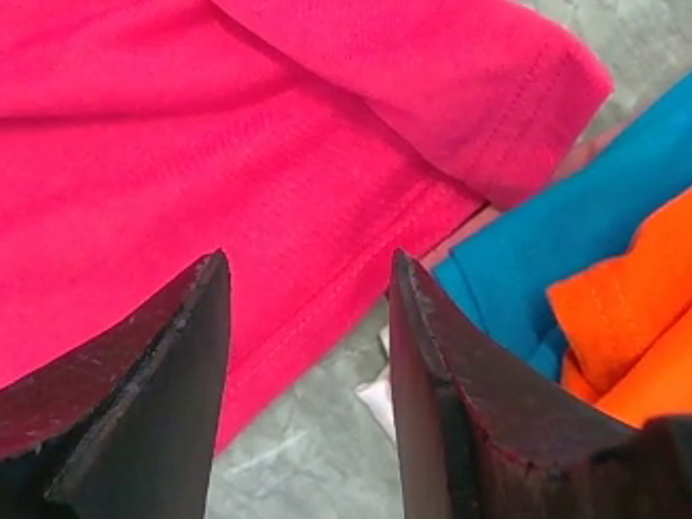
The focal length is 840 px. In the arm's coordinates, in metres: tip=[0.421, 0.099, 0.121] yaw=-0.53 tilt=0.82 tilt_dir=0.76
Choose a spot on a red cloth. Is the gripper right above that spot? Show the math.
Red cloth: at (39, 3)
Spot straight below the gripper: (224, 202)
Error right in the picture ≈ -0.050 m
Error up in the picture ≈ 0.058 m
Picture right, in the arm's axes = (cos(yaw), sin(yaw)) = (cos(-0.53), sin(-0.53)) = (0.863, -0.506)
Picture up, in the arm's axes = (-sin(yaw), cos(yaw)) = (0.506, 0.863)
Move = error right × picture right + error up × picture up = -0.050 × (0.863, -0.506) + 0.058 × (0.506, 0.863) = (-0.014, 0.075) m
Target = tip + move = (0.421, 0.099) + (-0.014, 0.075) = (0.407, 0.174) m
Length of the move = √((-0.014)² + 0.075²) = 0.076 m
Lined up (within 0.02 m)? 0.076 ≥ 0.02, so no
